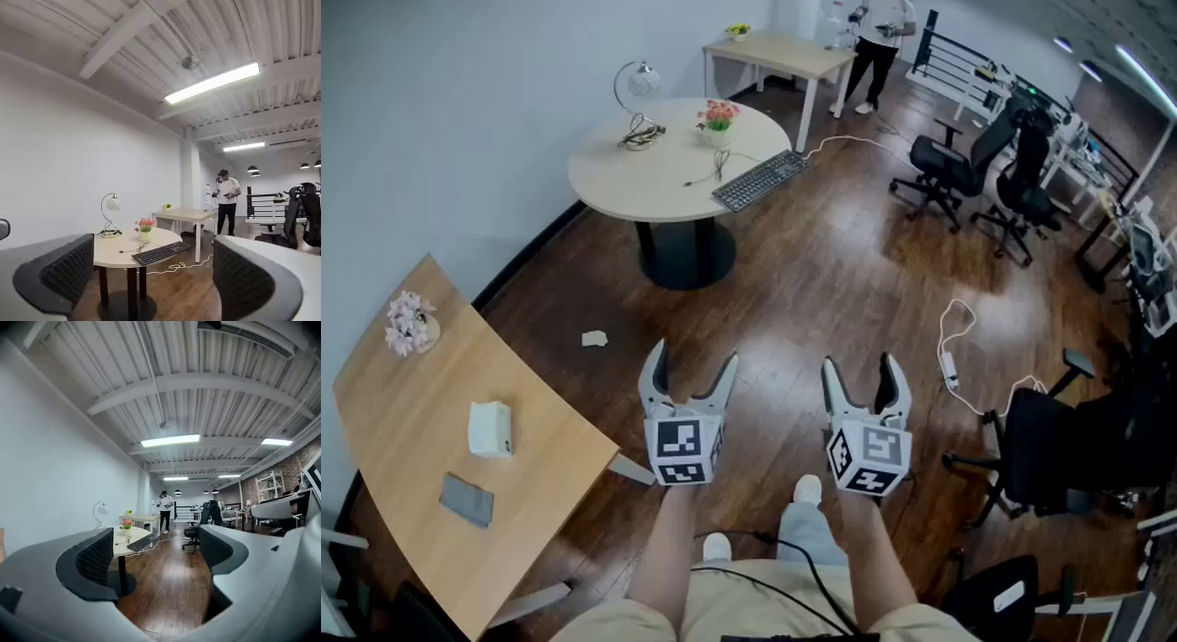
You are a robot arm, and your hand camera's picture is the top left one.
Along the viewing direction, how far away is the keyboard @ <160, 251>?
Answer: 90 cm.
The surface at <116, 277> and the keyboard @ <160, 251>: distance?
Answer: 133 cm.
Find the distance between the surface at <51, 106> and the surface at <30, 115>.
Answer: 29 cm.
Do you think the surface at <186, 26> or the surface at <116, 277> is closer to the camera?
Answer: The surface at <186, 26>.
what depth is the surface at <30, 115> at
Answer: 129 cm.
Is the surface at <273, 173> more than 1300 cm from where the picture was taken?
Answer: Nope.
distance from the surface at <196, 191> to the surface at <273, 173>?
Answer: 388 cm.
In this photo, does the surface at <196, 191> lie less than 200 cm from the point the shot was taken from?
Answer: Nope.
